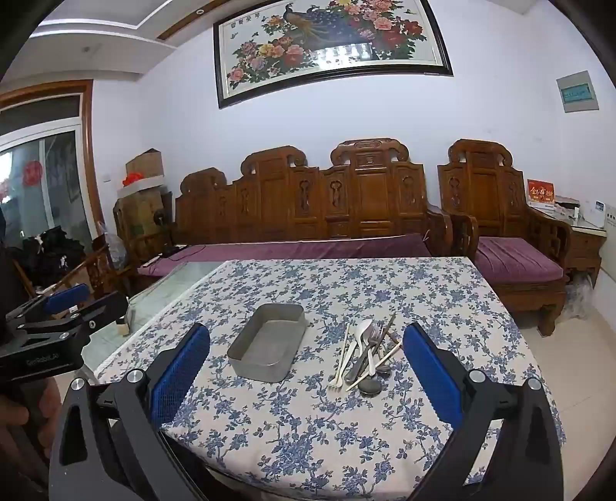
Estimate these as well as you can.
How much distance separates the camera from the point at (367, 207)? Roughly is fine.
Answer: About 148 cm
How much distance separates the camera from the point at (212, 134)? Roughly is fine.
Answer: About 170 cm
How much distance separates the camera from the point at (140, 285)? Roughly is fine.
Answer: About 159 cm
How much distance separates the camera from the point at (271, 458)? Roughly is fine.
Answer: About 27 cm
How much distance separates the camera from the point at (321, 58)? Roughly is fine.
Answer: About 124 cm
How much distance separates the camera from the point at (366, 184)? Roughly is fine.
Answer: About 147 cm
